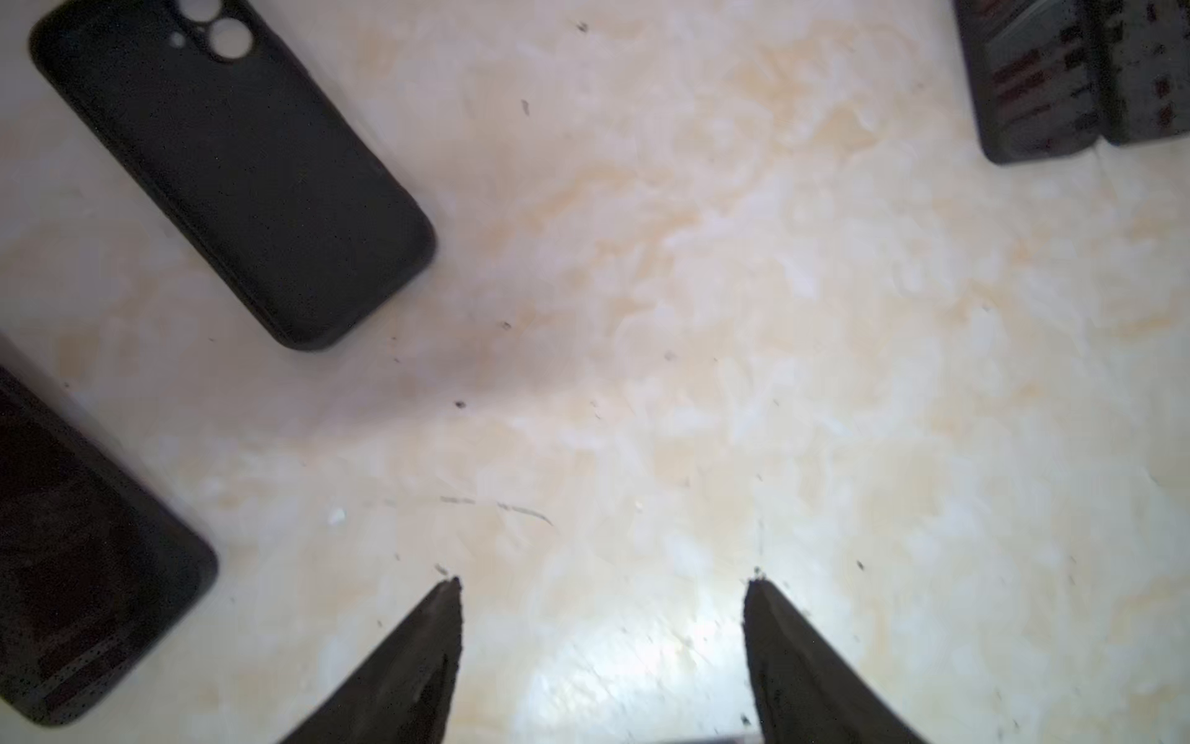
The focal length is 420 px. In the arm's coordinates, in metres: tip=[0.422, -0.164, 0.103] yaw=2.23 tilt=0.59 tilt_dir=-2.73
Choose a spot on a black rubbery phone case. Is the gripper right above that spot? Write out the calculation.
Black rubbery phone case: pixel (229, 137)
Going straight down, the gripper lands at: (565, 512)
Gap right in the image ≈ -0.138 m
Gap up in the image ≈ 0.146 m
Image right, in the arm's axes = (cos(yaw), sin(yaw)) = (cos(2.23), sin(2.23)) = (-0.612, 0.790)
Image up, in the arm's axes = (-sin(yaw), cos(yaw)) = (-0.790, -0.612)
Move = gap right × image right + gap up × image up = -0.138 × (-0.612, 0.790) + 0.146 × (-0.790, -0.612) = (-0.031, -0.198) m
New position = tip + move = (0.422, -0.164) + (-0.031, -0.198) = (0.391, -0.362) m
Distance to move = √((-0.031)² + (-0.198)²) = 0.200 m
Lined up (within 0.02 m)? 0.200 ≥ 0.02, so no
